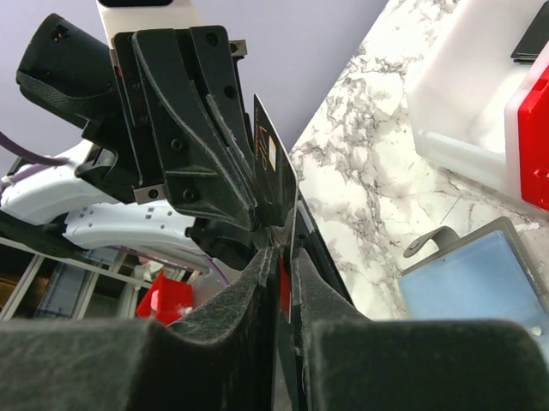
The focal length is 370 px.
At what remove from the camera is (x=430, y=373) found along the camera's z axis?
3.0cm

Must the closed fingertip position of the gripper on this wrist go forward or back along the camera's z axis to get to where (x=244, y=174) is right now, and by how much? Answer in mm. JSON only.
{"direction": "forward", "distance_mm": 28}

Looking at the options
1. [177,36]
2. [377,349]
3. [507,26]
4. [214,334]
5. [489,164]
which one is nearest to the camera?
[377,349]

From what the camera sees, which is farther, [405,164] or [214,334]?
[405,164]

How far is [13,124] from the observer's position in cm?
65.1

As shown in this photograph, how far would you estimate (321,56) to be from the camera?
66.3cm

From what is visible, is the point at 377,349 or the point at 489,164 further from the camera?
the point at 489,164

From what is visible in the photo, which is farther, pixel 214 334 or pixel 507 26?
pixel 507 26

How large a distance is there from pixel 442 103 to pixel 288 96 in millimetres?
411

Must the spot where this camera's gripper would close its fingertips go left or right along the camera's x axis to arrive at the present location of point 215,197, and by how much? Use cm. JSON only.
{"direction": "left", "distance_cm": 3.6}

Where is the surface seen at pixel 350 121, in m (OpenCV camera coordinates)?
(0.113, -0.125, 0.545)

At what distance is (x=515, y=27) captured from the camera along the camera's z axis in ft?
1.004

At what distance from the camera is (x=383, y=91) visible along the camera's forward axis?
1.633 ft

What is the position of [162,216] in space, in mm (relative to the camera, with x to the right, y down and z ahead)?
(-137, 13, 468)

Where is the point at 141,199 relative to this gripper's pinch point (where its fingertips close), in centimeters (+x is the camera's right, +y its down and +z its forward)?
(-8.4, -2.3, 8.1)

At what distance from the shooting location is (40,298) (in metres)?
2.395

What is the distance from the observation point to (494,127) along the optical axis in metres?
0.312

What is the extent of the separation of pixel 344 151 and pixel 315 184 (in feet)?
0.230

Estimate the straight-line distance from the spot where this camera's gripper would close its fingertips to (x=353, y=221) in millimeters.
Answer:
305

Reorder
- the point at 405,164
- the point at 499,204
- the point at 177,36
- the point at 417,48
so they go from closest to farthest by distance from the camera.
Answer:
the point at 177,36, the point at 499,204, the point at 405,164, the point at 417,48

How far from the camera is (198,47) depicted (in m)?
0.206

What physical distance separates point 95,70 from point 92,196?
0.609 feet

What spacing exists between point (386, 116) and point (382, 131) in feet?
0.071

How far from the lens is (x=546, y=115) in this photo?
201 millimetres

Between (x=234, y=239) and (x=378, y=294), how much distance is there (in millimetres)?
170

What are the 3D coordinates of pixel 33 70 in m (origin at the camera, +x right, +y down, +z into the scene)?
(-0.158, -0.089, 0.253)

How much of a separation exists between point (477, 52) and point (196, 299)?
2.309 ft
